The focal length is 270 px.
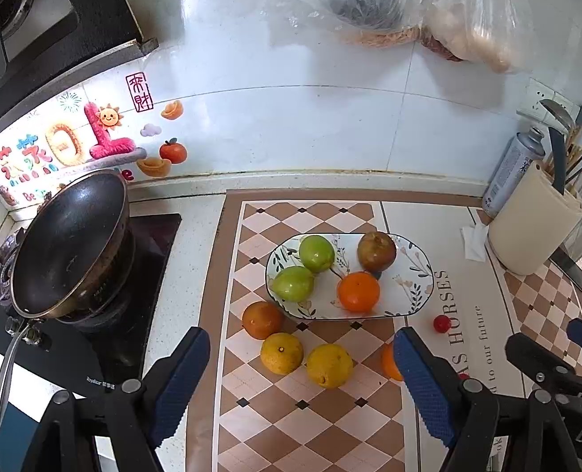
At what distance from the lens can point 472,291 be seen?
41.3 centimetres

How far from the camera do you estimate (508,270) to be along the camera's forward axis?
0.435m

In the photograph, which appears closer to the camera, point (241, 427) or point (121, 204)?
point (241, 427)

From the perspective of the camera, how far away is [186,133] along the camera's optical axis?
18.73 inches

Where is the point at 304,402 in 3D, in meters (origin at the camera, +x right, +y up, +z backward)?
(0.017, -0.229, -0.325)

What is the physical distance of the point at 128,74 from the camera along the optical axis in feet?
1.176

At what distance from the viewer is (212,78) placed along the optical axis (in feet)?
1.278

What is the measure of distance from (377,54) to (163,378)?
47.3 centimetres

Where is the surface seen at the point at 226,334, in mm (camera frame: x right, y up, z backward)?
(-100, -150, -391)

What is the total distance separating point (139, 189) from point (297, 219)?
1.240 ft

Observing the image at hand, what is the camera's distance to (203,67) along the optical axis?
1.219 feet

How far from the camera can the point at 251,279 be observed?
451 millimetres

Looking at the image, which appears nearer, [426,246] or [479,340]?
[479,340]

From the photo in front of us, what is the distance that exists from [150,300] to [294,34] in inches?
19.53

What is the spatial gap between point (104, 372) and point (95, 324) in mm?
94

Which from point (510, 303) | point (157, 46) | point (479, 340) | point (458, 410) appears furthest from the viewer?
point (510, 303)

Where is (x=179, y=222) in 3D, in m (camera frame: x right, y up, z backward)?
(-0.234, 0.030, -0.537)

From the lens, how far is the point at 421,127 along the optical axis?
17.88 inches

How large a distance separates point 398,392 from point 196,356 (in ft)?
1.133

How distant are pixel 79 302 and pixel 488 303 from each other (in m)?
0.687

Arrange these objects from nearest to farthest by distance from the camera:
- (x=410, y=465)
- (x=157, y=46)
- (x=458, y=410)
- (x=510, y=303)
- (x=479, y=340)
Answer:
1. (x=458, y=410)
2. (x=410, y=465)
3. (x=157, y=46)
4. (x=479, y=340)
5. (x=510, y=303)

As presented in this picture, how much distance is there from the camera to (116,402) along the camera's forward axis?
0.059m
